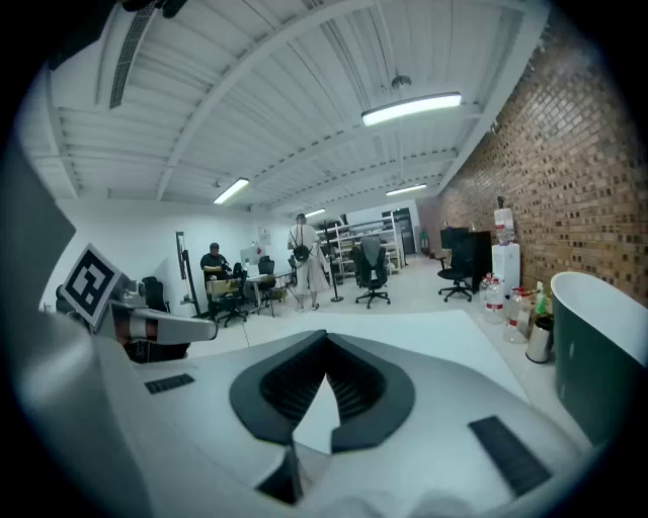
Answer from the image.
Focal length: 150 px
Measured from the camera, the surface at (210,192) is 114 in away.
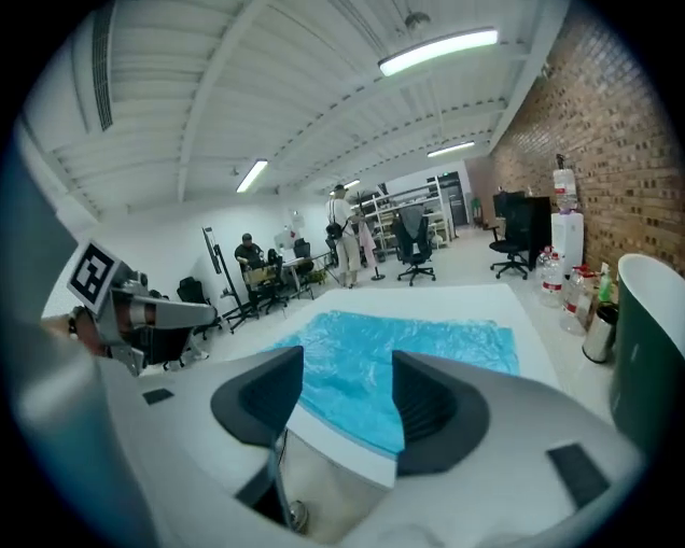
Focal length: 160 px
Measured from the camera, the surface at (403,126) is 93 in away.
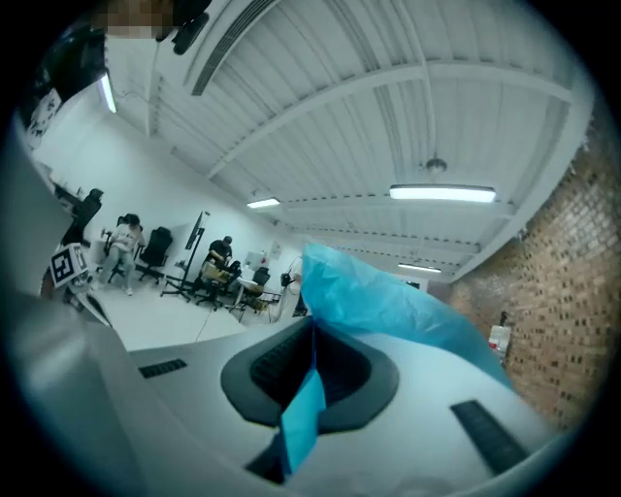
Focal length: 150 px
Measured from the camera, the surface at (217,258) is 115 in away.
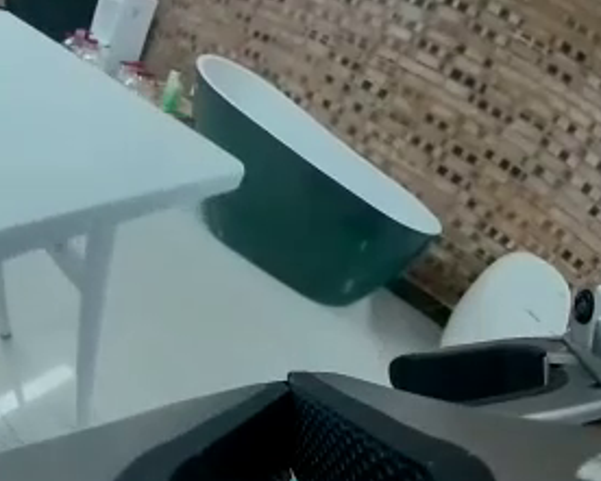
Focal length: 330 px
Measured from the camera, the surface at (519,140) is 50 in away.
